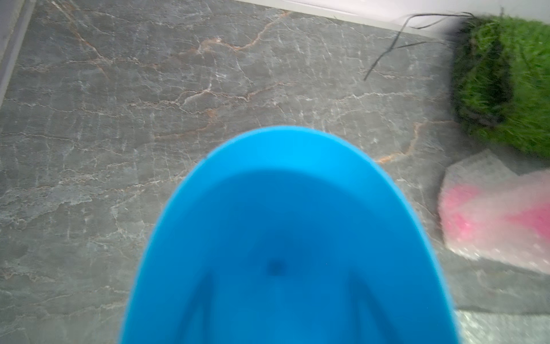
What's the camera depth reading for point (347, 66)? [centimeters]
It's roughly 26 cm from the lens.
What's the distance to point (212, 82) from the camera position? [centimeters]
About 24 cm.
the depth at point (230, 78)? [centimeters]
The camera is 24 cm from point (230, 78).
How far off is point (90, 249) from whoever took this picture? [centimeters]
Point (90, 249) sits about 20 cm away.
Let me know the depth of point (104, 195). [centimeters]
Approximately 21 cm.
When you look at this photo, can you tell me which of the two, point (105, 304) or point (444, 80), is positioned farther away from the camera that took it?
Probably point (444, 80).
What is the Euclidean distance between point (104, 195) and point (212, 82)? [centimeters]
17 cm or so.
